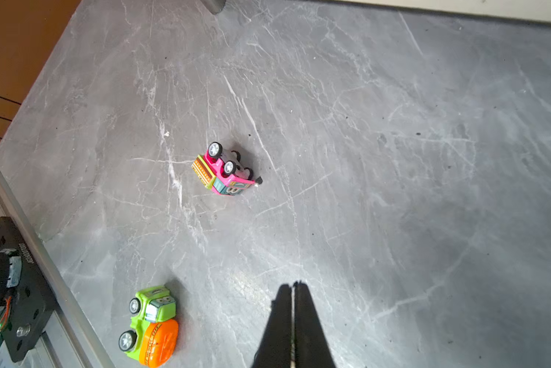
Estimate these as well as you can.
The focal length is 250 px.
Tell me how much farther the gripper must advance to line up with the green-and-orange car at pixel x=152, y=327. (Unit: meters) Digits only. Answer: 0.058
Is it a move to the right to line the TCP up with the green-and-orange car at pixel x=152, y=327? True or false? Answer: False
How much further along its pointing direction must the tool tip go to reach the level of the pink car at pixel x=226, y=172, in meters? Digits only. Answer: 0.114
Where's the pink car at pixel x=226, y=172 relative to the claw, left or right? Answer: left
